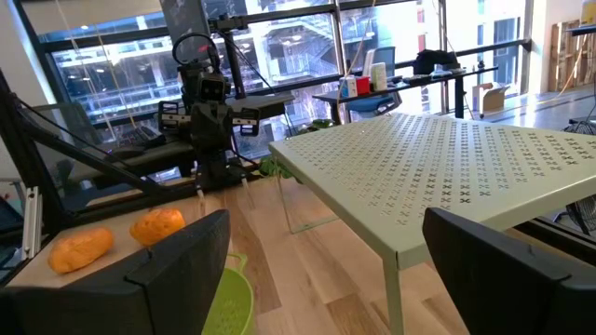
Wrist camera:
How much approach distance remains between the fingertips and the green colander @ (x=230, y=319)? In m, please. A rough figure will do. 0.13 meters
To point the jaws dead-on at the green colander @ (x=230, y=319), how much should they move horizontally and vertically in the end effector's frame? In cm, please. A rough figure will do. left: 8 centimeters / down: 19 centimeters
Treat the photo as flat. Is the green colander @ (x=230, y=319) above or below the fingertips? below
